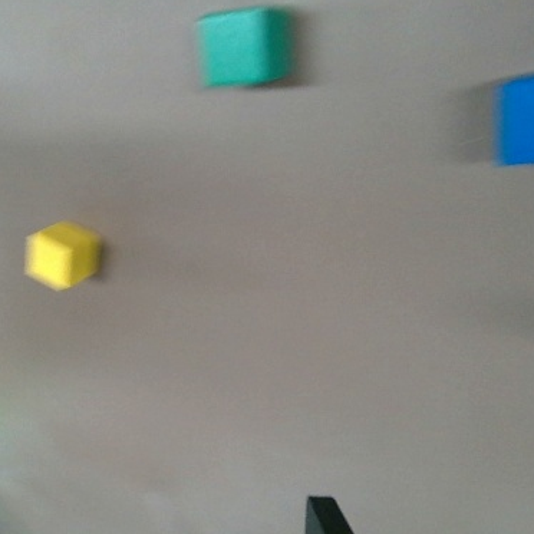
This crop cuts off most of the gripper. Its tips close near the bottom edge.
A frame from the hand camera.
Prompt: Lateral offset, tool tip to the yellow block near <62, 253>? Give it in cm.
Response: left: 11

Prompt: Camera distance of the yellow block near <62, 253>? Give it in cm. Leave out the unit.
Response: 57

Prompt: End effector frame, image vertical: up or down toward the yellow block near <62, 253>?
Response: up

